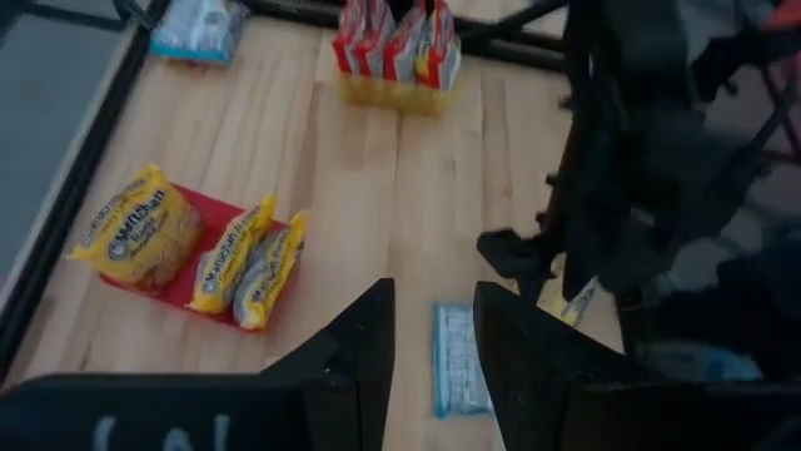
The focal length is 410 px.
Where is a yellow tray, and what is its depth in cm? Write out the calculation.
Position in the image: (394, 92)
Opposite edges: (339, 86), (449, 105)
Size in the image = sqrt((449 - 339)**2 + (105 - 86)**2) = 112 px
Actual size ~ 16.9 cm
Distance from the camera = focal length * actual size / size in the image = 410 * 16.9 / 112 = 61.9 cm
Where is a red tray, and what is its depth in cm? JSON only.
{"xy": [188, 244], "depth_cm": 45.6}
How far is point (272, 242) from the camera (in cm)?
42.8
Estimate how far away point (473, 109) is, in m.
0.675
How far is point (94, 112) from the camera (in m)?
0.521
